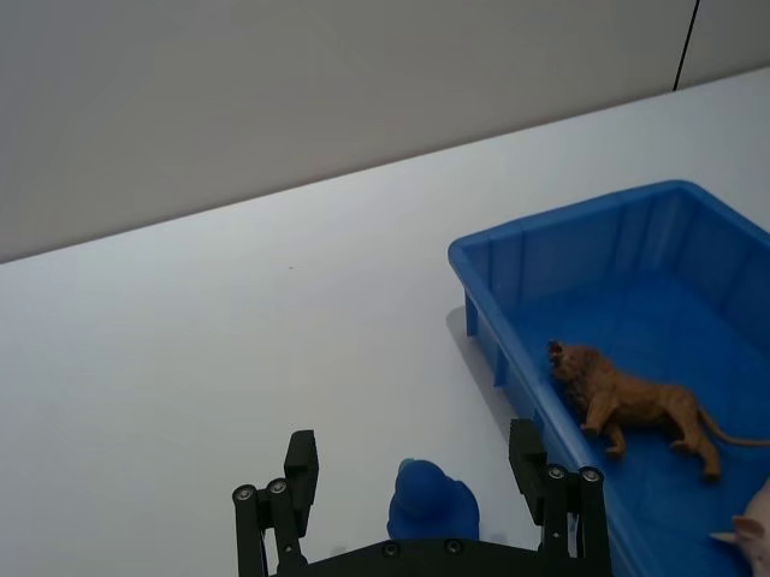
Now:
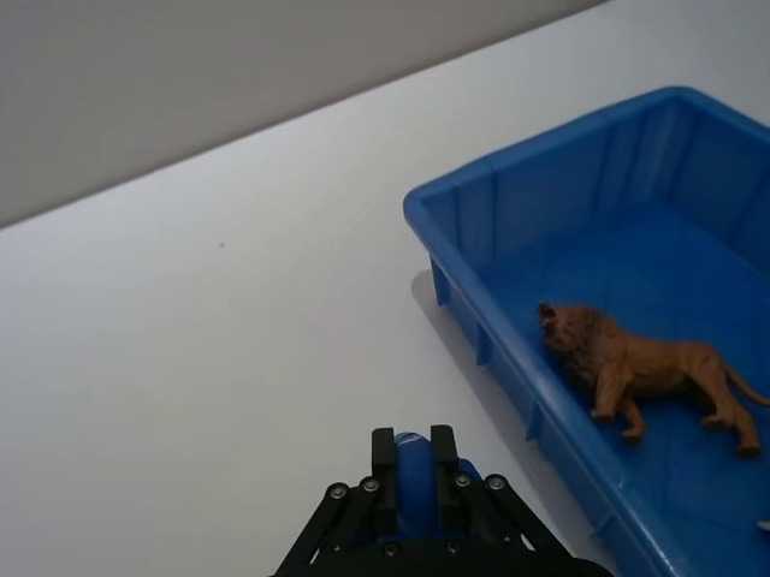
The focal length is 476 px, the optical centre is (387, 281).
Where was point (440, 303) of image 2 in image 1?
[469, 334]
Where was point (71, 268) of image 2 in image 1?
[167, 273]
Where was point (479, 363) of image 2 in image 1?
[496, 385]
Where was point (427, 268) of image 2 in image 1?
[462, 305]
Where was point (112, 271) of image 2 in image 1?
[200, 279]
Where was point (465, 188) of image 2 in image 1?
[499, 242]
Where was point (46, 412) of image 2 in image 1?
[142, 383]
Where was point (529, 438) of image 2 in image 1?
hidden
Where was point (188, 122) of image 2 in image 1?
[273, 164]
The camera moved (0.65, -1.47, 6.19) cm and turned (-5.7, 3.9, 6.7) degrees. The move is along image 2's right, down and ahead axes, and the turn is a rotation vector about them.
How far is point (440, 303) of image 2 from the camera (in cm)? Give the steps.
Same point in image 1: (469, 334)
Lens distortion: small
Corrected for the turn = (469, 334) rotated by (5.7, -3.9, -6.7) degrees = (438, 278)
Disparity in y = 278 − 303 = -25 px
Pixels from centre = 278 − 281 = -3 px
Depth = (focal length × move down − pixels from centre × move ahead) ÷ disparity = (476 × (-1.47) − (-3) × 6.19) ÷ (-25) = (-699.72 − (-18.57)) ÷ (-25) = -681.15 ÷ (-25) = 27.2 cm
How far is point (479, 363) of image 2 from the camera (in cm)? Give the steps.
Same point in image 1: (496, 385)
Lens distortion: small
Corrected for the turn = (496, 385) rotated by (5.7, -3.9, -6.7) degrees = (469, 324)
Disparity in y = 324 − 363 = -39 px
Pixels from centre = 324 − 281 = 43 px
Depth = (focal length × move down − pixels from centre × move ahead) ÷ disparity = (476 × (-1.47) − 43 × 6.19) ÷ (-39) = (-699.72 − 266.17) ÷ (-39) = -965.89 ÷ (-39) = 24.8 cm
